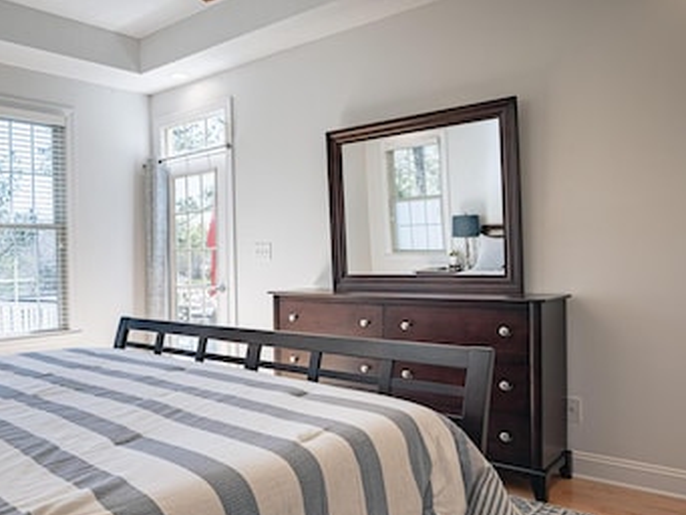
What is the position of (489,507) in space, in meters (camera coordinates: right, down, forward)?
(0.37, 0.66, 1.69)

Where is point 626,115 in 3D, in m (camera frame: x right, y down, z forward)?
(1.27, -0.65, 3.11)

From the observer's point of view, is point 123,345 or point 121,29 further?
point 121,29

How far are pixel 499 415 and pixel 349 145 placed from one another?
70.7 inches

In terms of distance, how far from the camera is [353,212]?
3853 millimetres

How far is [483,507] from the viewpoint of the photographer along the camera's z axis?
1.69 metres

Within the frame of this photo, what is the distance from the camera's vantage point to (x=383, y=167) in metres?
3.72

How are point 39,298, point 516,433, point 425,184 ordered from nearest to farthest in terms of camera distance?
point 516,433, point 425,184, point 39,298

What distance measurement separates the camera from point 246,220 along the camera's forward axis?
4447mm

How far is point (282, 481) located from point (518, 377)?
1885mm

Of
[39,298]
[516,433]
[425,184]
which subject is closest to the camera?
[516,433]

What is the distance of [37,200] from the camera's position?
13.9 feet

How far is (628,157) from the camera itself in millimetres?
3111

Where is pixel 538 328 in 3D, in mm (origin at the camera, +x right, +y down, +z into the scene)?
(830, 315, 2891)

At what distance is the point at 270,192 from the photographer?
4.32 meters

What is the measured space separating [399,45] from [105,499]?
10.7 feet

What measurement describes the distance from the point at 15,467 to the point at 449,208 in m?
2.66

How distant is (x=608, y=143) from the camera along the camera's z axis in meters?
3.15

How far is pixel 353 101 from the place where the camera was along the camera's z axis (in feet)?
12.9

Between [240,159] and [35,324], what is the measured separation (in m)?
1.92

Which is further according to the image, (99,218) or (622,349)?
(99,218)

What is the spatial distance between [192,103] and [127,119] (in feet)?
1.91
